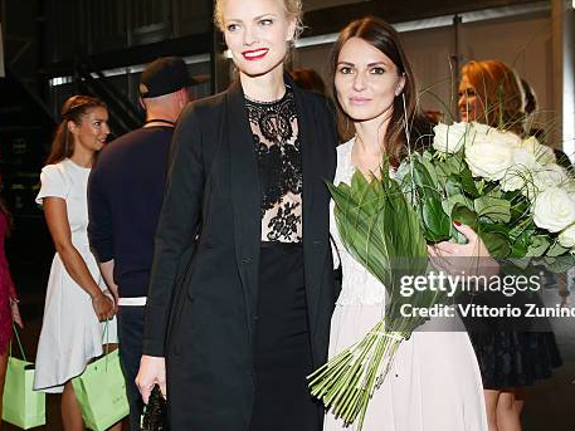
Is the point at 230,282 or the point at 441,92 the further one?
the point at 441,92

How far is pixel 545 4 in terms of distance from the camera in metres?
7.40

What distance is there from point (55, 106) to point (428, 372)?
12088 millimetres

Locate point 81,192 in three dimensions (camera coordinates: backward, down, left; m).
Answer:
(-3.59, -0.10, 0.88)

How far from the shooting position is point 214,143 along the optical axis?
2.04m

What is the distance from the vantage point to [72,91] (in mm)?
12893

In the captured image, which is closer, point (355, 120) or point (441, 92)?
point (355, 120)

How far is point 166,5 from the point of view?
11.4 m

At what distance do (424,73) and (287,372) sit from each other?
680cm

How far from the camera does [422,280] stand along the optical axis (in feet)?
6.01

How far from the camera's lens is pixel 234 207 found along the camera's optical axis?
200cm

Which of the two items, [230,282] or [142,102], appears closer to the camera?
[230,282]

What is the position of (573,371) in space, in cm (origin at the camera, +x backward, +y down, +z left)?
(-534, 101, -185)

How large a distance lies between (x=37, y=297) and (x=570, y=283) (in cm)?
785

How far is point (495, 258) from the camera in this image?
6.17 ft

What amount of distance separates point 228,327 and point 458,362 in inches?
21.8

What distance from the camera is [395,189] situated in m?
1.83

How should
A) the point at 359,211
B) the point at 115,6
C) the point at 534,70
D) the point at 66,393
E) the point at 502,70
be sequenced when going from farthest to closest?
the point at 115,6, the point at 534,70, the point at 66,393, the point at 502,70, the point at 359,211

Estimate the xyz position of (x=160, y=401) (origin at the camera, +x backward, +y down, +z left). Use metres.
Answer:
(-2.12, 0.47, 0.32)

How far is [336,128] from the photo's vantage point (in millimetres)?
2210

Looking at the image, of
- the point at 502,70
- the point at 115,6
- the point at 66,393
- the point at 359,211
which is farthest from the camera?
the point at 115,6

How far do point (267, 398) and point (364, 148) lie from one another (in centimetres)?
68

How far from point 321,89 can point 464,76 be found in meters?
0.55
